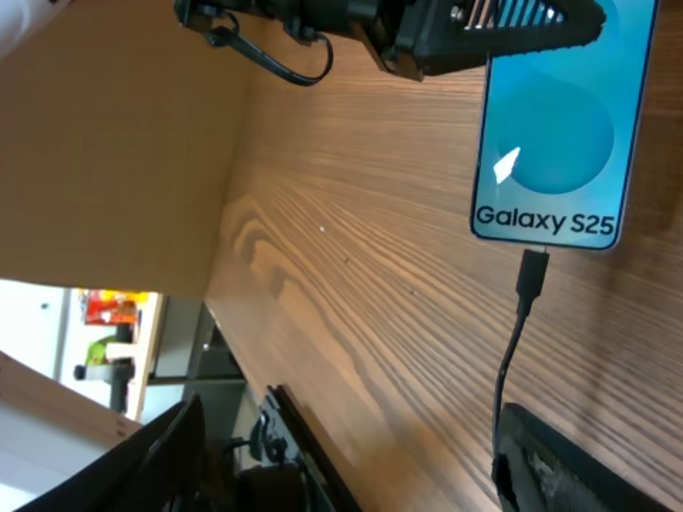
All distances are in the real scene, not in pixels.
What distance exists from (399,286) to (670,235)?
0.677 ft

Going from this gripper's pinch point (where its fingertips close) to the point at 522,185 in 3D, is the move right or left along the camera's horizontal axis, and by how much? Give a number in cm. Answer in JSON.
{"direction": "right", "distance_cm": 8.4}

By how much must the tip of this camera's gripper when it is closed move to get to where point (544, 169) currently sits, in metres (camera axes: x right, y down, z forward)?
(0.092, -0.074, 0.117)

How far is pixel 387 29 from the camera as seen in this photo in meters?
0.201

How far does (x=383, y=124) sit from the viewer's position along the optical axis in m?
0.430

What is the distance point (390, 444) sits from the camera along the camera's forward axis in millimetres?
375

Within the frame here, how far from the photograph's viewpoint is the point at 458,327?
32.2cm

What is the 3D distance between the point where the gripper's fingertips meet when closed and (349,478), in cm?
36.8

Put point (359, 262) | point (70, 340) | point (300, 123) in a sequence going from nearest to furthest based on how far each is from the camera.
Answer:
point (359, 262) → point (300, 123) → point (70, 340)

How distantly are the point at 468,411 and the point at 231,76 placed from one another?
0.705 m

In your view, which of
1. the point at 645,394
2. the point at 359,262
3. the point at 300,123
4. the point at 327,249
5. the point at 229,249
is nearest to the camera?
the point at 645,394

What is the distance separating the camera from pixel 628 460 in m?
0.219

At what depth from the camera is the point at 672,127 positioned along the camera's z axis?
21.7cm

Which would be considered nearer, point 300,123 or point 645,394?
point 645,394

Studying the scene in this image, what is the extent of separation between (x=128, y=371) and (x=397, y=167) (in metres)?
2.298

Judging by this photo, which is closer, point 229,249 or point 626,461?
point 626,461

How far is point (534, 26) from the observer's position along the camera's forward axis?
0.197 metres

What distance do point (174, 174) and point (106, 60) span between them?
200mm

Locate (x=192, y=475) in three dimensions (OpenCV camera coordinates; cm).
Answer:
(-2.9, 4.3, 9.0)

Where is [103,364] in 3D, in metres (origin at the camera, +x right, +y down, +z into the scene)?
(-1.177, 0.538, 2.289)

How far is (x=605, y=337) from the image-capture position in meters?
0.235

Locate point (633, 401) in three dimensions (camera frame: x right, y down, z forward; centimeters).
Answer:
(14.2, 7.1, 22.0)

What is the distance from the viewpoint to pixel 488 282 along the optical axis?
0.304 meters

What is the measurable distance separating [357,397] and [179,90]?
60.6 cm

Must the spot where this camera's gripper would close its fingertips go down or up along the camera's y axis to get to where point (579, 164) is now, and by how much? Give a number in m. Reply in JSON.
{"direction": "up", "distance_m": 0.076}

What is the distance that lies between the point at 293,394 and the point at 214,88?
545mm
